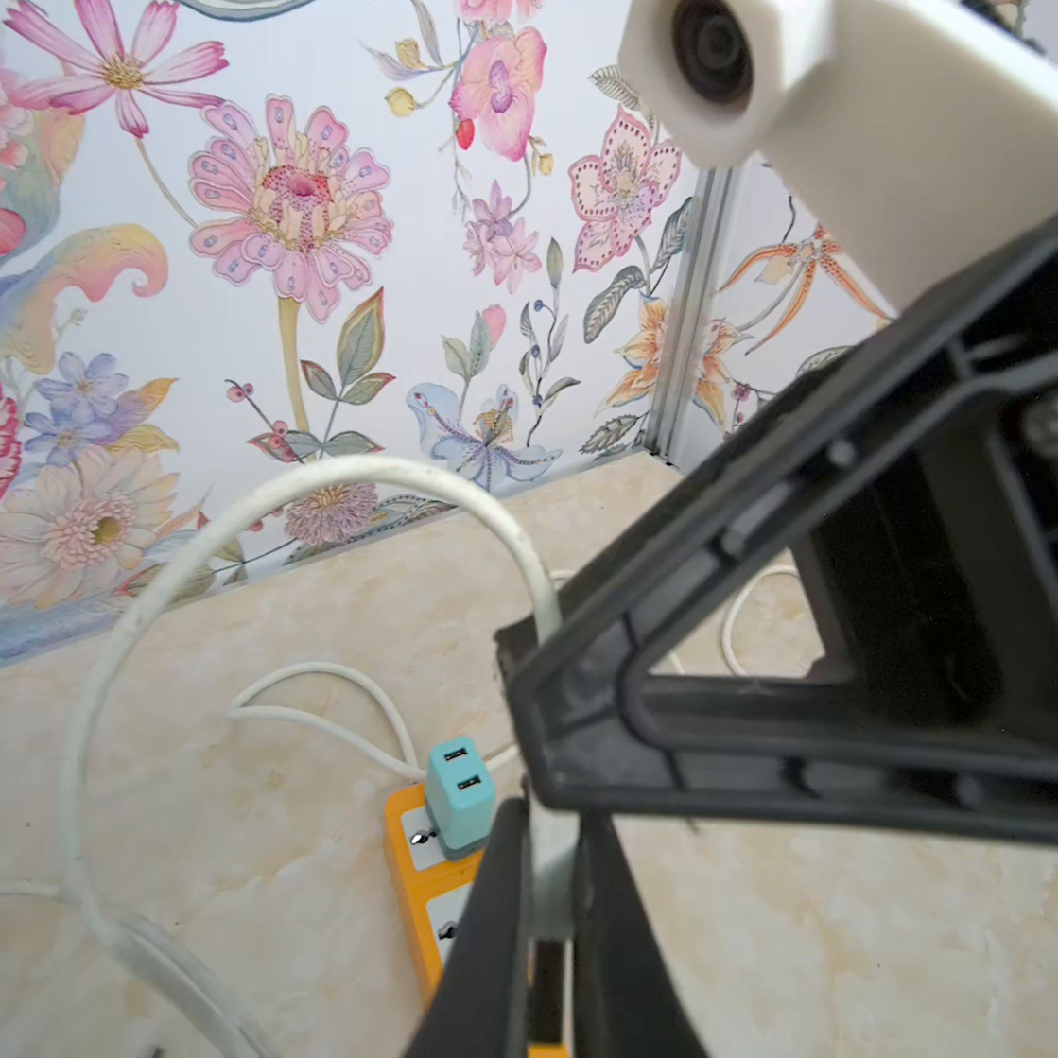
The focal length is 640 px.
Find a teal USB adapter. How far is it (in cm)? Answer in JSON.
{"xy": [463, 792], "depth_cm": 33.3}
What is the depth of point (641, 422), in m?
0.892
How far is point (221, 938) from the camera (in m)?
0.330
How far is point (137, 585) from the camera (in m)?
0.521
